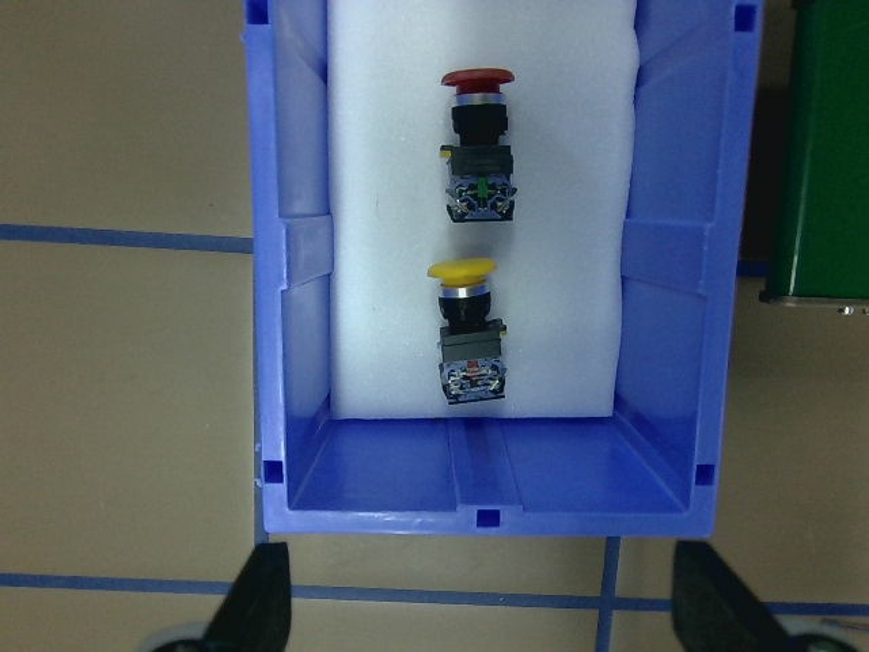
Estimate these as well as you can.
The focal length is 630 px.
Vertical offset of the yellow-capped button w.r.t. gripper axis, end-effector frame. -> 6.7 cm up
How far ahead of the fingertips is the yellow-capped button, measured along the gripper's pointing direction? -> approx. 18.8 cm
